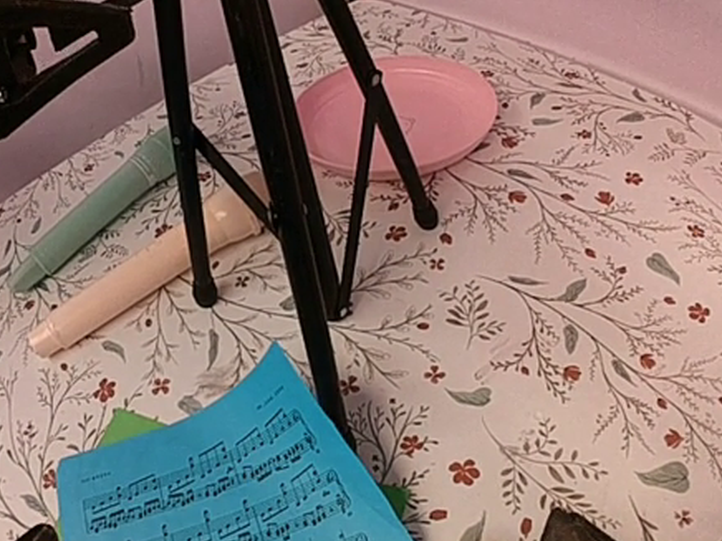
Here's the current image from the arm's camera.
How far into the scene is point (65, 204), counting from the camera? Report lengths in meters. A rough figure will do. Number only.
0.54
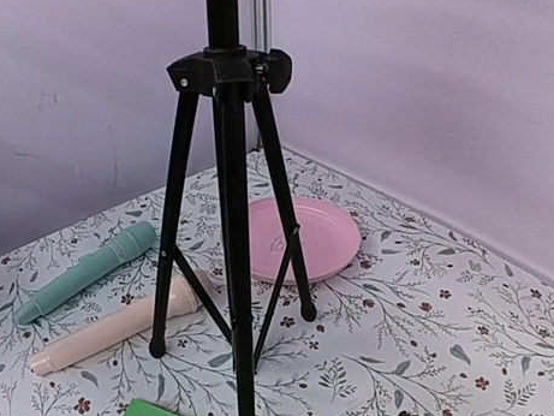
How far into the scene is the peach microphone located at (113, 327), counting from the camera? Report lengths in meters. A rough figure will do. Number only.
0.42
